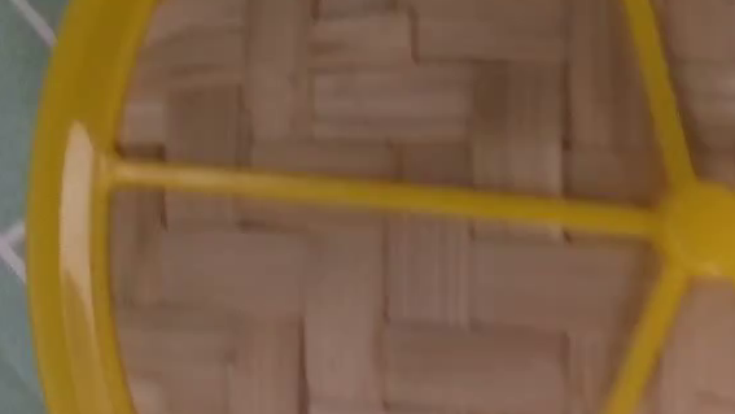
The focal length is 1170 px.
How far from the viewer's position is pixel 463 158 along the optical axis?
7.62 inches

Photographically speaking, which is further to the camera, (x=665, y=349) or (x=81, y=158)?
(x=81, y=158)

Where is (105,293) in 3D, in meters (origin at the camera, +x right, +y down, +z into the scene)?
(-0.043, 0.014, 0.204)

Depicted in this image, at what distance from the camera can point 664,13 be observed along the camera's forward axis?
0.193 metres

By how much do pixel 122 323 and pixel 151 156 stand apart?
0.093 ft

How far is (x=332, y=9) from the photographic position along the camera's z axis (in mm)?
200

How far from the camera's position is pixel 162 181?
20.3 centimetres

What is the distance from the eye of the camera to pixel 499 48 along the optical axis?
19.5cm

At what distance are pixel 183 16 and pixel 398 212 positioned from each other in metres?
0.051

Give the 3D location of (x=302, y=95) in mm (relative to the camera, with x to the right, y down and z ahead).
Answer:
(-11, -19, 200)

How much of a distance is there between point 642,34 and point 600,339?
5.1 centimetres

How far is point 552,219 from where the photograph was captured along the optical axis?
0.189 m

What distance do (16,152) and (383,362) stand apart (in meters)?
0.141

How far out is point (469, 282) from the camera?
19.1 centimetres

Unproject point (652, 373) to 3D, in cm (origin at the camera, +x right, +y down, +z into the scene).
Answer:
(4.6, 2.7, 18.7)

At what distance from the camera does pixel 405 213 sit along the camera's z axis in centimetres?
19.4

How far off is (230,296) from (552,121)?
61mm

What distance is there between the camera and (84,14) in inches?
8.37

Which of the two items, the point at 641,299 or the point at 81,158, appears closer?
the point at 641,299

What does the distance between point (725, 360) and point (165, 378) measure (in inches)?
3.63
